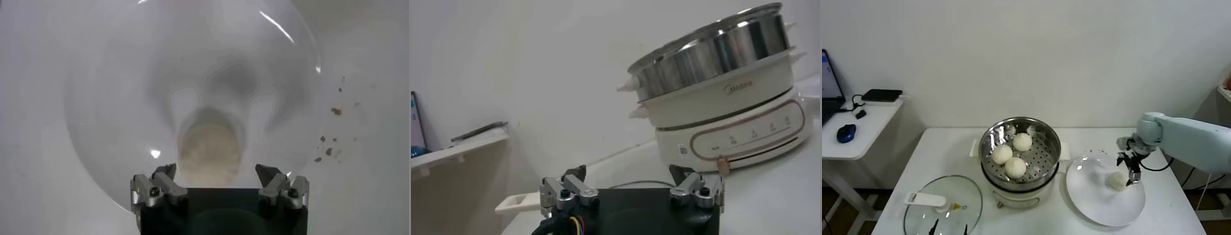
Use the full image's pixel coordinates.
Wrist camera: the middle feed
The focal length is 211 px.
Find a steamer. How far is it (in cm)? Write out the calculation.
Location: (718, 58)
Opposite edges: (693, 31), (748, 164)
Size in the image = sqrt((748 - 693)^2 + (164 - 31)^2) = 144 px
Real size: about 21.0 cm
Distance from the camera = focal length * real size / size in the image = 211 * 21.0 / 144 = 30.8 cm
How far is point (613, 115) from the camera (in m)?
0.740
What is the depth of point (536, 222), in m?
0.436
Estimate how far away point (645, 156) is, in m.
0.602
